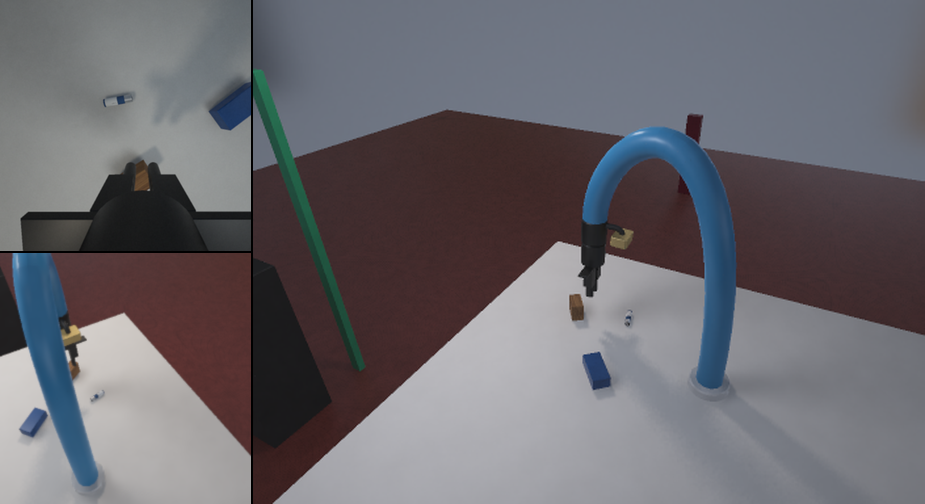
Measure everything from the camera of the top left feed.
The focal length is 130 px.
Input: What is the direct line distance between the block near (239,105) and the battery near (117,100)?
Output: 20.4 cm
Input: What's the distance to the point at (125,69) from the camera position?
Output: 23.9 cm
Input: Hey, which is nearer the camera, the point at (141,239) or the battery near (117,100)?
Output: The point at (141,239)
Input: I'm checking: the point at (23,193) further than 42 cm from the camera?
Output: Nope
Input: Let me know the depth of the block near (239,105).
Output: 19.8 cm
